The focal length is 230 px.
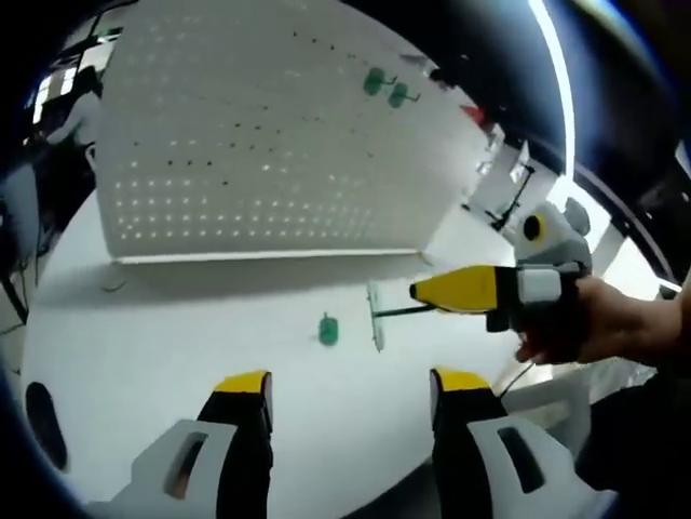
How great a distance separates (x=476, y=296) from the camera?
0.372 ft

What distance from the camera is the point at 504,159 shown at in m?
3.817

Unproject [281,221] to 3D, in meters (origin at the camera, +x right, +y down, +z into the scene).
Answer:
(-0.105, -0.067, 0.341)

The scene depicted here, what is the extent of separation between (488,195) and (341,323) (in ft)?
16.804

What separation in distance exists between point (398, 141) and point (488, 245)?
1.034m

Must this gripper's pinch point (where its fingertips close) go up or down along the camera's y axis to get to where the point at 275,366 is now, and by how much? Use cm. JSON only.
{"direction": "down", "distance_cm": 6.6}

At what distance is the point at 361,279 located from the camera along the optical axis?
1.402 ft

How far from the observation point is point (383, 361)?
0.298 metres

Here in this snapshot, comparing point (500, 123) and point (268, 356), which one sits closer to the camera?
point (268, 356)

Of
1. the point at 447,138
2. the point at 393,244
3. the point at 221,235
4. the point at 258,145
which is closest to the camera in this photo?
the point at 258,145

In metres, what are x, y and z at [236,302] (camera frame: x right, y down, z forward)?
(-0.151, 0.051, 0.281)

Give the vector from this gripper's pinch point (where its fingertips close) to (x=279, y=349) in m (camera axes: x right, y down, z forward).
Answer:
(-0.081, 0.052, 0.130)

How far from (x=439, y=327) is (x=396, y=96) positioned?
406mm

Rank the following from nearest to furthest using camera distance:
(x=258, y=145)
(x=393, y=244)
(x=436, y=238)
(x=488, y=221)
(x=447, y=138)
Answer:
(x=258, y=145)
(x=447, y=138)
(x=393, y=244)
(x=436, y=238)
(x=488, y=221)

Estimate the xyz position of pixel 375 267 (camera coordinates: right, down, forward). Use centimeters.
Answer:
(5.5, 0.7, 47.8)

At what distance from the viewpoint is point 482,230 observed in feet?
4.448

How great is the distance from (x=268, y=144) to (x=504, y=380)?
57.2 centimetres

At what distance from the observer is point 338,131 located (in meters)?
0.281

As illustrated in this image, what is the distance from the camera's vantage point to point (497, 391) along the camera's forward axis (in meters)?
0.308

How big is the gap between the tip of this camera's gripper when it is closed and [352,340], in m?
0.193

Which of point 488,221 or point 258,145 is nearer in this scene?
point 258,145

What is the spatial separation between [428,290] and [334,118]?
0.260 meters

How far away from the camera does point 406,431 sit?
0.219m

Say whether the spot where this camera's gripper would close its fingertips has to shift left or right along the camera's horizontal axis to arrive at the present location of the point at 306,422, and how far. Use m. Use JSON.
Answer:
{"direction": "left", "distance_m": 0.042}

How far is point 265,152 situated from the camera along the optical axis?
254mm

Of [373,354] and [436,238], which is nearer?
[373,354]

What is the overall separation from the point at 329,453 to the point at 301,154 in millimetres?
359
